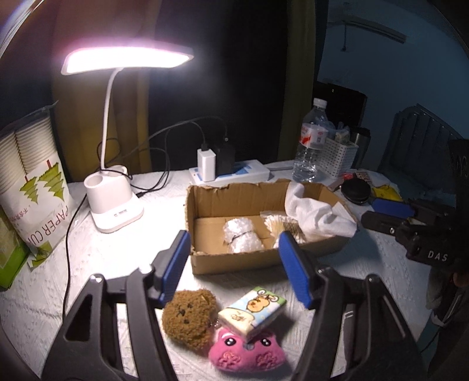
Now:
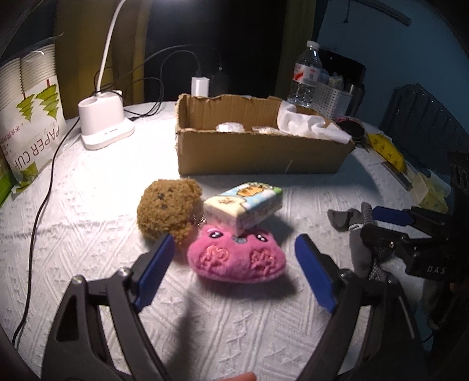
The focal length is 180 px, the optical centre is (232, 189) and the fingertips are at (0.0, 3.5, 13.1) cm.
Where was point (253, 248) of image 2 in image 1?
[259, 353]
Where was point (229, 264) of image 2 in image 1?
[240, 364]
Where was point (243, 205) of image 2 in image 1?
[252, 323]
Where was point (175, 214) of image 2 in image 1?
[196, 328]
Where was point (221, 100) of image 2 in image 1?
[228, 189]
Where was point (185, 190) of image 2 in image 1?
[202, 305]
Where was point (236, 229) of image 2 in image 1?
[246, 339]
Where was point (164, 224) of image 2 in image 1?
[188, 336]
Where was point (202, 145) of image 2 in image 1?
[214, 261]
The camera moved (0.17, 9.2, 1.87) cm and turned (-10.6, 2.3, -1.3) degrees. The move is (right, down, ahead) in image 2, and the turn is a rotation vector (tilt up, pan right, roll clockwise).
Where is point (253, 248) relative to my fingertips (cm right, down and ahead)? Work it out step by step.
In image 1: (259, 353)
Lens distortion: too large to triangulate
Estimated depth ≈ 12.7 cm
Right of the camera ≈ 1.6 cm
Down from the camera ≈ 4.4 cm
From the fingertips = (right, down, depth) − fingertips = (1.6, 4.4, 12.7) − (0.0, 3.5, 13.1) = (1.6, 0.9, -0.4) cm
If I closed now, would that point be between the fingertips? yes
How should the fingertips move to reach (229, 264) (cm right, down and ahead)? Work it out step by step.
In image 1: (240, 364)
Lens distortion: too large to triangulate
Estimated depth ≈ 11.9 cm
Right of the camera ≈ -0.3 cm
Down from the camera ≈ 5.3 cm
From the fingertips = (right, down, depth) − fingertips = (-0.3, 5.3, 11.9) − (0.0, 3.5, 13.1) = (-0.3, 1.8, -1.2) cm
If I closed now, would that point be between the fingertips? maybe
